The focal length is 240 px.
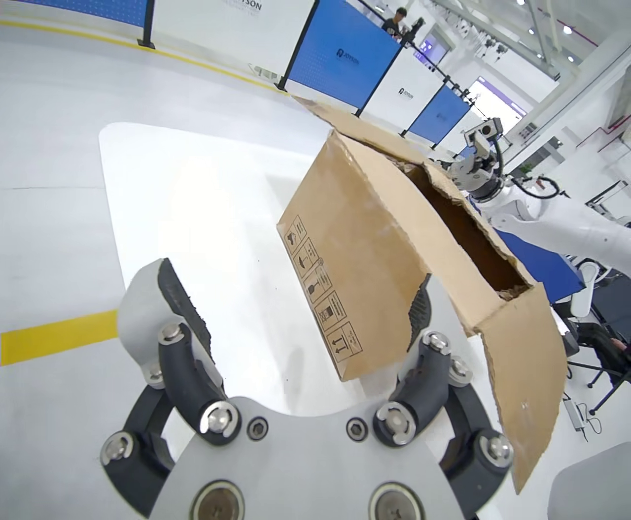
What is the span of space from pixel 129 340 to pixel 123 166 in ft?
1.010

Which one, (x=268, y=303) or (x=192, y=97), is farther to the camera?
(x=192, y=97)

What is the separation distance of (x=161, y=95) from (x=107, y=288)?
1550 mm

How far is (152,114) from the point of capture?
1429 mm

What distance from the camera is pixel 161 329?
7.6cm

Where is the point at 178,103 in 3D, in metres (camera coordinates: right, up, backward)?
(-0.923, 1.165, -1.633)

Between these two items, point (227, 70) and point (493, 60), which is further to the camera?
point (493, 60)

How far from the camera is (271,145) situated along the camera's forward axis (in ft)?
6.282

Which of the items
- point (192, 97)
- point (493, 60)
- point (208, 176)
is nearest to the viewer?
point (208, 176)

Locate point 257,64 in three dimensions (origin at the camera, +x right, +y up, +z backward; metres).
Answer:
(-0.545, 2.219, -2.507)

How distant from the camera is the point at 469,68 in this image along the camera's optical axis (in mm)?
4825

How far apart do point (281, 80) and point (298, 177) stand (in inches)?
120.59

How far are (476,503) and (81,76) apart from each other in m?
2.285

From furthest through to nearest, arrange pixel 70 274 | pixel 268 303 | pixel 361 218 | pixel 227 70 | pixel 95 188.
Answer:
pixel 227 70
pixel 95 188
pixel 70 274
pixel 268 303
pixel 361 218

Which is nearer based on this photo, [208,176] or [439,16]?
[208,176]

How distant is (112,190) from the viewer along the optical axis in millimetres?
256

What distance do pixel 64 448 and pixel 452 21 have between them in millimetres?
7253

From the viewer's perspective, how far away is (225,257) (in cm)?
28.2

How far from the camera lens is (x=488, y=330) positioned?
0.170 metres

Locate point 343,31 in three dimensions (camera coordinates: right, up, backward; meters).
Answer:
(0.429, 2.718, -2.586)

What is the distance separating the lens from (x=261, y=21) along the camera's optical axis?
2191 millimetres

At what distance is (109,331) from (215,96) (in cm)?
203.9

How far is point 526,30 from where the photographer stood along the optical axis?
386.4 cm
